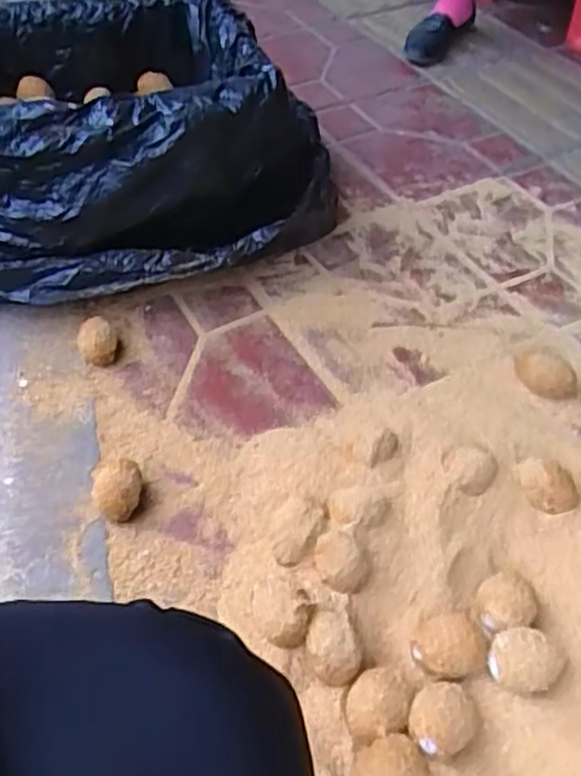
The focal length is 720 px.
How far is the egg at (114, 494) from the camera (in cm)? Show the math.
Endpoints: (117, 457), (117, 524)
True size ≈ 7.1 cm
Apparent size = 524 − 457 = 67 px
Distance = focal length × true size / apparent size = 720 × 7.1 / 67 = 76.3 cm
